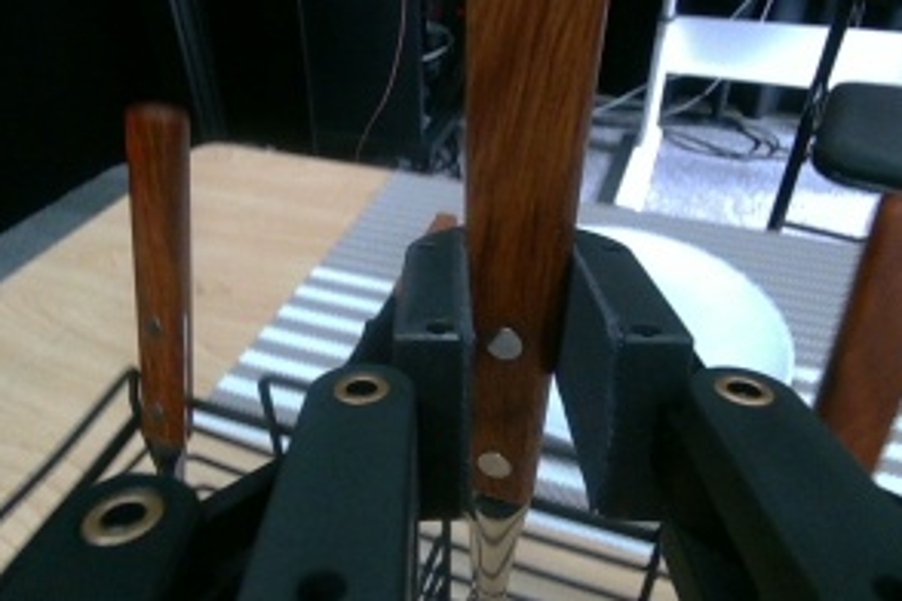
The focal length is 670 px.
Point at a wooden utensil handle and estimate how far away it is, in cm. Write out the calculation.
Pixel: (158, 124)
Endpoints: (136, 285), (188, 285)
Span in pixels = 188 - 136 = 52 px
Physical span: about 1.4 cm
Depth = focal length * physical span / span in pixels = 670 * 1.4 / 52 = 18.0 cm
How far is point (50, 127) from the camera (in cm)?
133.4
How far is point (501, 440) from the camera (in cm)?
9.6
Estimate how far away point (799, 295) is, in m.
0.45
